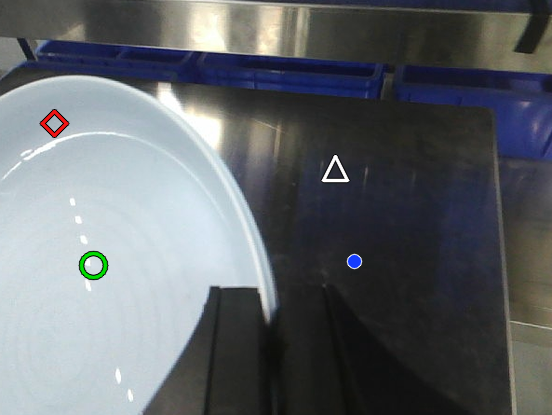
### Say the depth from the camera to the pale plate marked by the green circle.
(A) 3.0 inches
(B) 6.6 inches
B

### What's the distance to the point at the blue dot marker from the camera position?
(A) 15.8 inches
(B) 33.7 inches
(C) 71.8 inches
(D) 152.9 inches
A

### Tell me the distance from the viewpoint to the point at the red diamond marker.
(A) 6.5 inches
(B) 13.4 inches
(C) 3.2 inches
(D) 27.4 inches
A

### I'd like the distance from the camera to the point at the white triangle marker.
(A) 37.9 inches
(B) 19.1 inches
B

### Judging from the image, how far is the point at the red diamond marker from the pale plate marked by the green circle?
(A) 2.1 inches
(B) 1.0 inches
A

